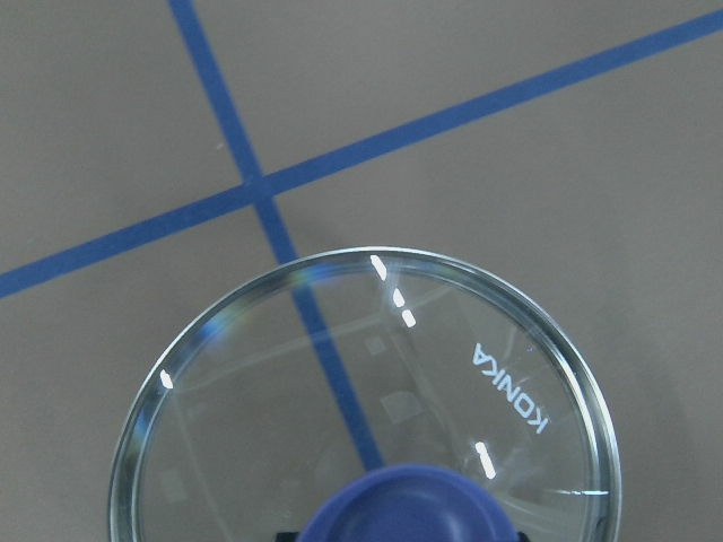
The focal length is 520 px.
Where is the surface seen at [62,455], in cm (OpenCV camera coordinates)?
(-13.7, 8.4, 24.0)

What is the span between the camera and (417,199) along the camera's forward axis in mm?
251

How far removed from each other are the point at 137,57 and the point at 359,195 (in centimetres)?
11.7

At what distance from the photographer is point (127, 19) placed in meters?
0.231

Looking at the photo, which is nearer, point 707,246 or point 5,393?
point 5,393

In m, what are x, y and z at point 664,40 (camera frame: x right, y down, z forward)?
(0.152, -0.117, 0.261)

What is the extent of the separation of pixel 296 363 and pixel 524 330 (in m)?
0.101

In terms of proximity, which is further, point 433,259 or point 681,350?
point 681,350

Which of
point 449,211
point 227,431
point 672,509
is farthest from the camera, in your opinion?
point 672,509

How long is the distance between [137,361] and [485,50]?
0.220 metres

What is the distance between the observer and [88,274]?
23.6 cm

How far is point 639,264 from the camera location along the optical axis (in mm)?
266

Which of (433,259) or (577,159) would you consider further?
(577,159)

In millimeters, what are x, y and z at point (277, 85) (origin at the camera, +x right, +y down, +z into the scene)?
(-39, -86, 241)

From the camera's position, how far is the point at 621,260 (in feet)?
0.869

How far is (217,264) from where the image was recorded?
242 mm

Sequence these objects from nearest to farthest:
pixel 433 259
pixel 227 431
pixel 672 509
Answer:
pixel 433 259, pixel 227 431, pixel 672 509

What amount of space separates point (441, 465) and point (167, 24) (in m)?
0.232

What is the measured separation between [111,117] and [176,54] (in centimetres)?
4.1

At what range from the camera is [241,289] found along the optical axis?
7.86 inches

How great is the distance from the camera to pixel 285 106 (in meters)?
0.242

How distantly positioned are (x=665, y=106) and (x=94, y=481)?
13.04 inches

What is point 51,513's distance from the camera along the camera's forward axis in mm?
241
